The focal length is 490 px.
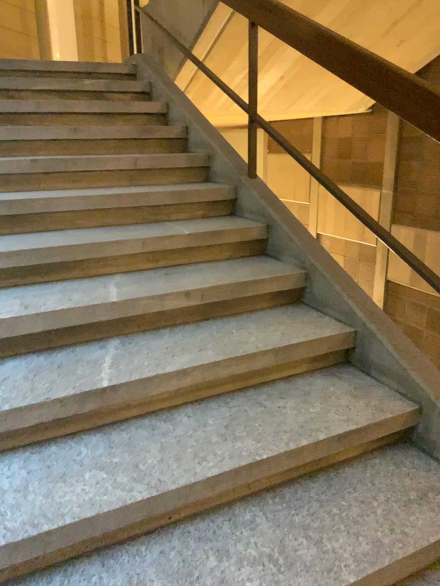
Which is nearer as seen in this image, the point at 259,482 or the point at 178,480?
the point at 178,480

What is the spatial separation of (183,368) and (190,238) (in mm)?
760

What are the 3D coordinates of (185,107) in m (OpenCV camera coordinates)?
(-0.21, -1.14, 3.11)

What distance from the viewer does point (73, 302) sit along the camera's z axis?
169 centimetres

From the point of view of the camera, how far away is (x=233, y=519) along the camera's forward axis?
1324 mm

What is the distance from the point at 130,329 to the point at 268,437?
2.18 feet

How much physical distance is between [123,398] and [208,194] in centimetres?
133

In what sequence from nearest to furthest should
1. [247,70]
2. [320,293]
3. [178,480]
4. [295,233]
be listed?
[178,480], [320,293], [295,233], [247,70]

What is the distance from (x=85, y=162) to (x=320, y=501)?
198cm

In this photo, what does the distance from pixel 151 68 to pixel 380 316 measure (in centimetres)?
263

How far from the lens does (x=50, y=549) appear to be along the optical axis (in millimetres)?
1149

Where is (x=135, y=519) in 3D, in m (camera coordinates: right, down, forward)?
(-0.21, 0.60, 1.25)

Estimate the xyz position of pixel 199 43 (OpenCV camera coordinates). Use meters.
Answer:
(-0.13, -1.65, 3.31)

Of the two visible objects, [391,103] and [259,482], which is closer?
[259,482]

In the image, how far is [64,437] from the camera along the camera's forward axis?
144cm

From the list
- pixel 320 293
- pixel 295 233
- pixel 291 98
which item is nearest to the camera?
pixel 320 293

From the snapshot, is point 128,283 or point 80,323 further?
point 128,283

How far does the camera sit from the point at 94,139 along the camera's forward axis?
108 inches

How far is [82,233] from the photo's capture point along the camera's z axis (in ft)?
6.87

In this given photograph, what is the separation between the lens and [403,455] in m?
1.60

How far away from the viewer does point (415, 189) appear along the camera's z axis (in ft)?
15.4

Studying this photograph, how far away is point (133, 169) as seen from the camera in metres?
2.62

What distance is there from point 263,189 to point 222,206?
0.24 metres
